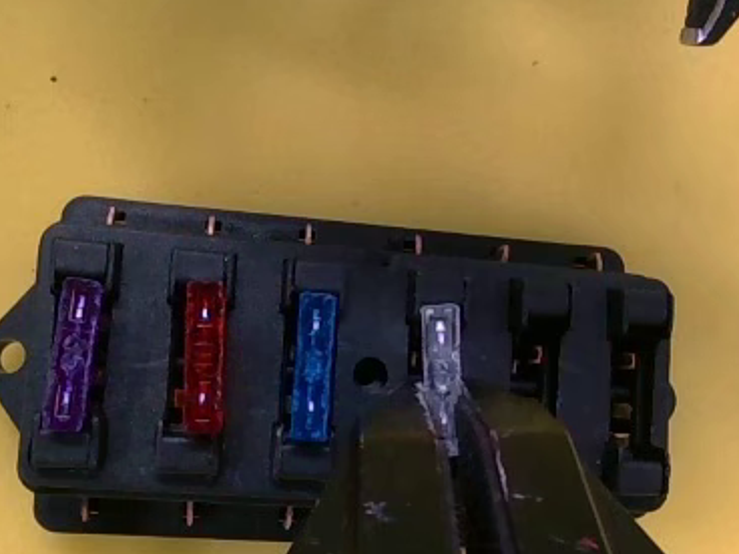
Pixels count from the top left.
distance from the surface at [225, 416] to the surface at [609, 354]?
around 2.2 inches
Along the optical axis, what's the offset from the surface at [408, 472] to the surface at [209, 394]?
around 1.3 inches
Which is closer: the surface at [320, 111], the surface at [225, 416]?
the surface at [225, 416]
